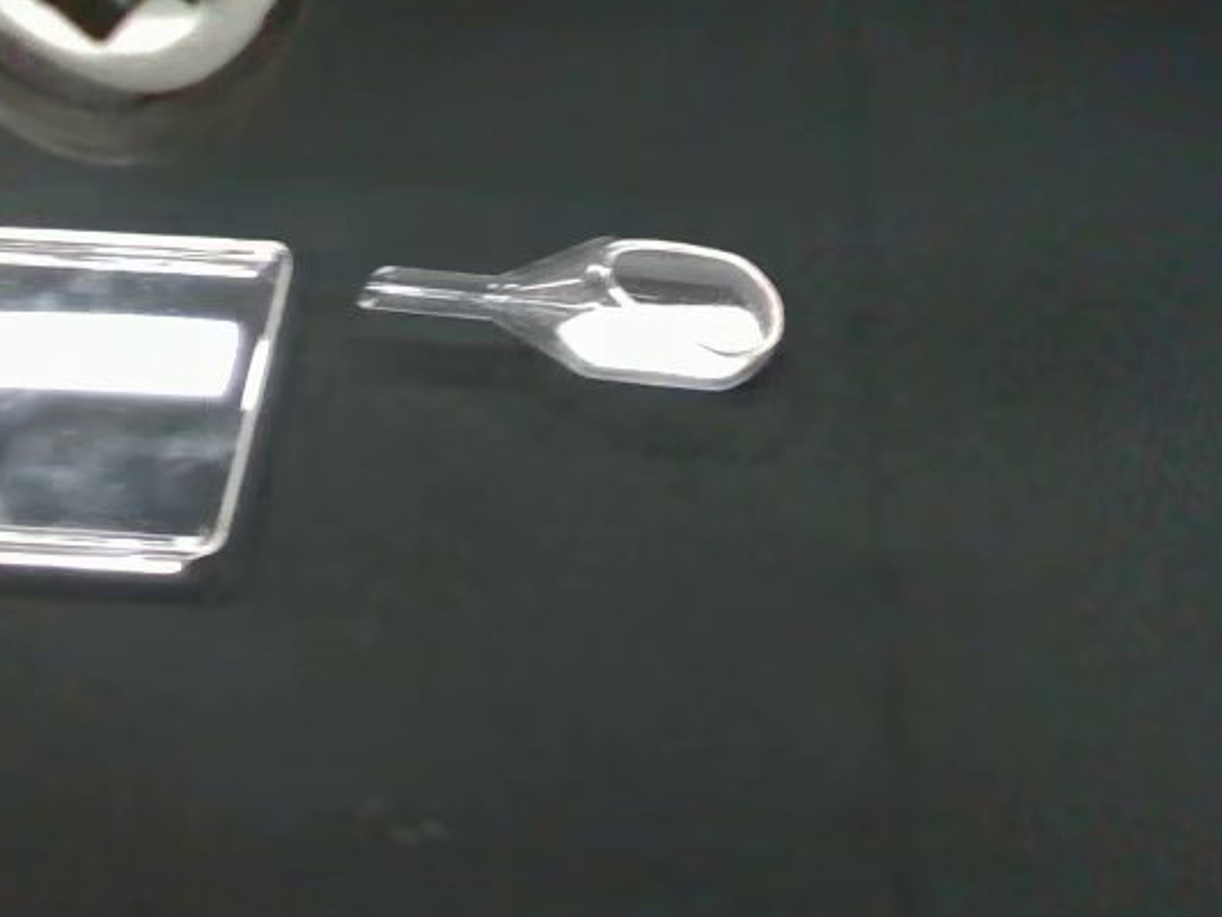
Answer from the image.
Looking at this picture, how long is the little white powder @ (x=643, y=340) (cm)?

about 5.1 centimeters

